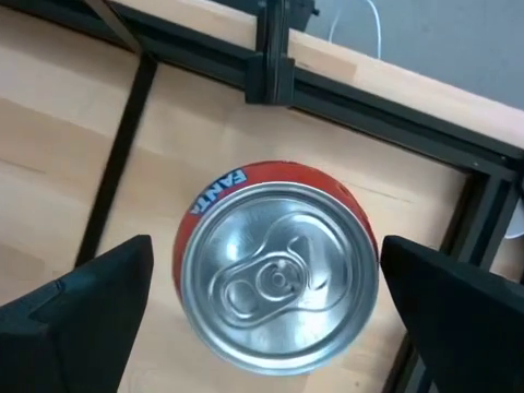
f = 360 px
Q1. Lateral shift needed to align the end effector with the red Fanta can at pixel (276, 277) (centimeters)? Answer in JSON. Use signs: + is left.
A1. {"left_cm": 0.1}

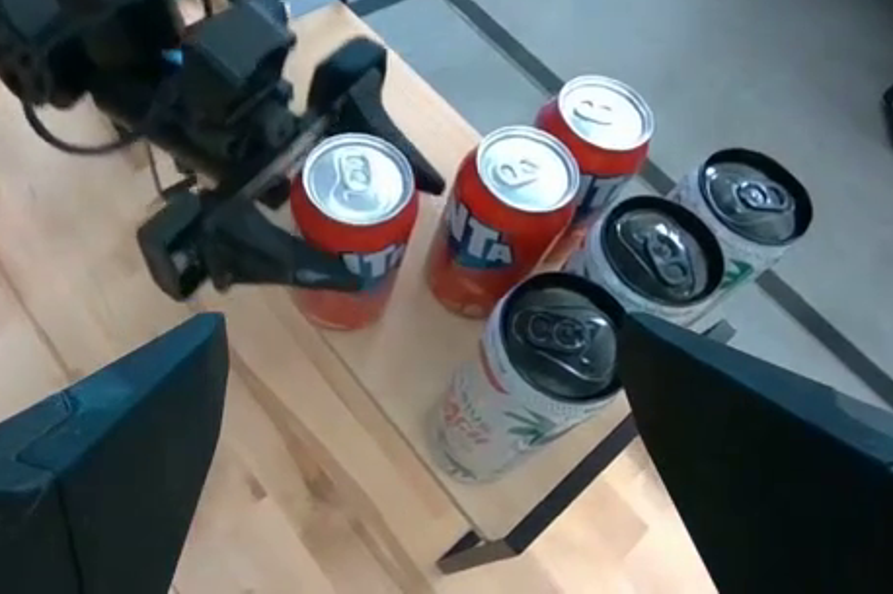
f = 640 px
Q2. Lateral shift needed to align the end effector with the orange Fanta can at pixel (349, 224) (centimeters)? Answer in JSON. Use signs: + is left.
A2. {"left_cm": 2.6}

